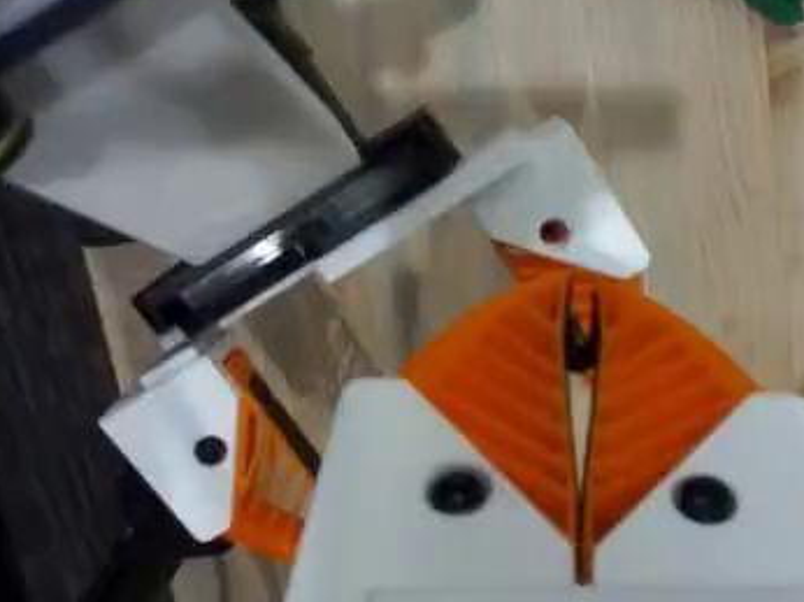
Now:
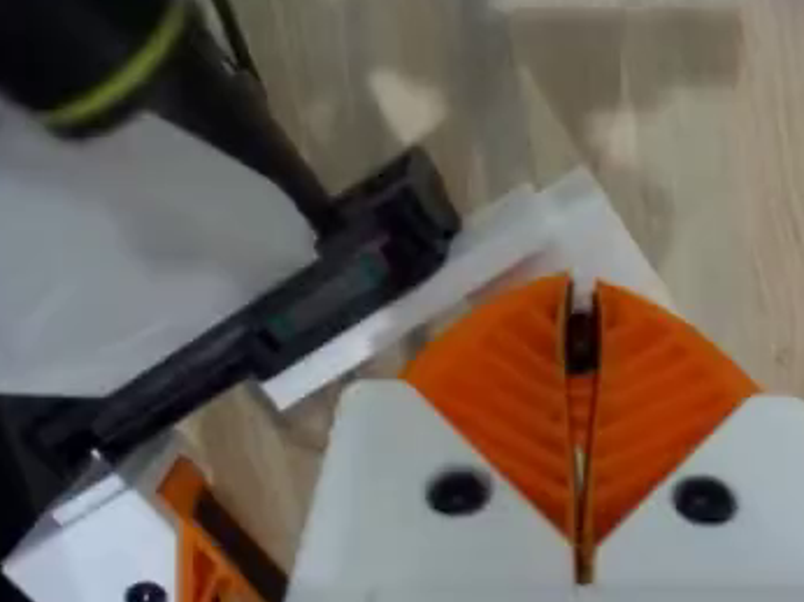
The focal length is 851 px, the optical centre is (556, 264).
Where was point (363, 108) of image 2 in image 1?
[372, 97]
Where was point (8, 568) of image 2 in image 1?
[104, 422]
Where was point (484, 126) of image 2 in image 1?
[472, 119]
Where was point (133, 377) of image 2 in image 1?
[214, 256]
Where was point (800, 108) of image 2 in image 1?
[737, 107]
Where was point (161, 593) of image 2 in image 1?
[223, 447]
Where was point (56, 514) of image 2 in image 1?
[143, 379]
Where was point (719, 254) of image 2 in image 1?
[671, 231]
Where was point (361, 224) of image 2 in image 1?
[393, 143]
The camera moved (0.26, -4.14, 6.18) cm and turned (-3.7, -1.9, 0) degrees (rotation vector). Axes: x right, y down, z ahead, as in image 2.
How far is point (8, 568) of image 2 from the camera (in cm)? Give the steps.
Match in image 1: (104, 422)
Lens distortion: small
Without the rotation = (104, 422) rotated by (3.7, 1.9, 0) degrees = (144, 364)
Shift in y = 364 - 568 = -204 px
Pixels from centre = 364 - 264 = 100 px
Depth = (focal length * move down - pixels from centre * move ahead) / shift = (851 * (-4.14) - 100 * 6.18) / (-204) = (-3523.14 - 618) / (-204) = -4141.14 / (-204) = 20.3 cm
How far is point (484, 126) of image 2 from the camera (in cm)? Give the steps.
Match in image 1: (472, 119)
Lens distortion: small
Without the rotation = (472, 119) rotated by (3.7, 1.9, 0) degrees = (500, 62)
Shift in y = 62 - 126 = -64 px
Pixels from centre = 62 - 264 = -202 px
Depth = (focal length * move down - pixels from centre * move ahead) / shift = (851 * (-4.14) - (-202) * 6.18) / (-64) = (-3523.14 - (-1248.36)) / (-64) = -2274.78 / (-64) = 35.5 cm
